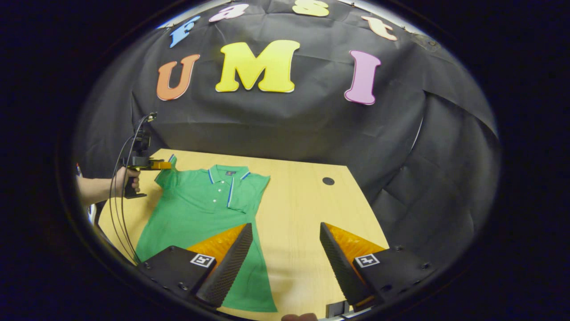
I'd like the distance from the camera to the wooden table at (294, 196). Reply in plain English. 0.485 metres, roughly.
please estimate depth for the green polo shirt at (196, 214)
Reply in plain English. Somewhere near 0.343 metres.
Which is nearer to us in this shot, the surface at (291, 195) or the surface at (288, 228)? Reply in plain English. The surface at (288, 228) is nearer.
